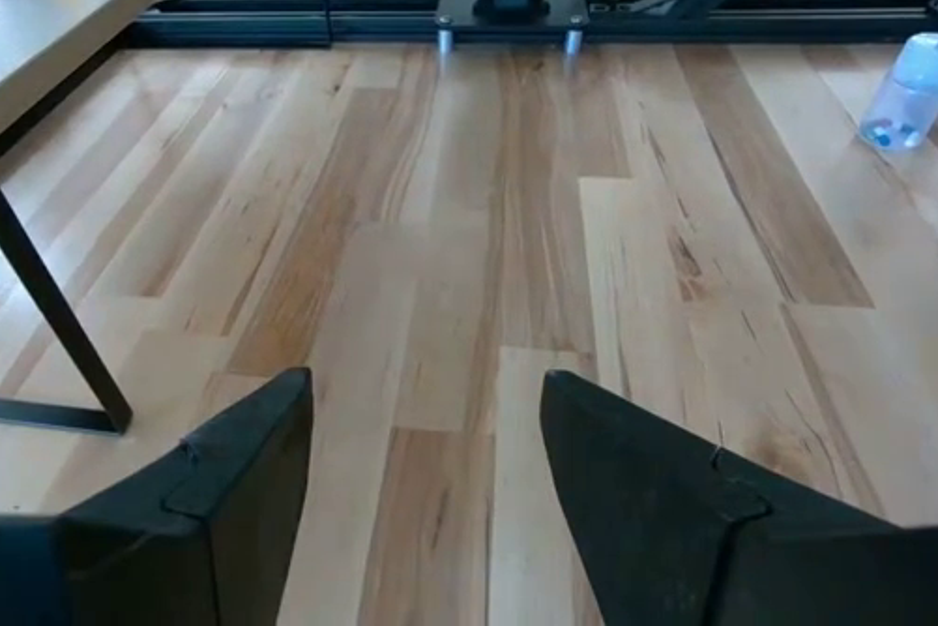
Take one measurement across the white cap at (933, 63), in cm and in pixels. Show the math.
Real span ≈ 2.8 cm
Opposite edges: (931, 86), (937, 34)
Span in pixels = √((937 - 931)² + (86 - 34)²) = 52 px
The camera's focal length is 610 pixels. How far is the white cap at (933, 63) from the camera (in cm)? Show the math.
Depth = focal length × real span / span in pixels = 610 × 2.8 / 52 = 32.8 cm
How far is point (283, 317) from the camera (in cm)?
30.7
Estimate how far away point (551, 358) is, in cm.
27.7
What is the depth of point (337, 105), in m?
0.464
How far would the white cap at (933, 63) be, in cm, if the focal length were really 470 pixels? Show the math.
Depth = focal length × real span / span in pixels = 470 × 2.8 / 52 = 25.3 cm
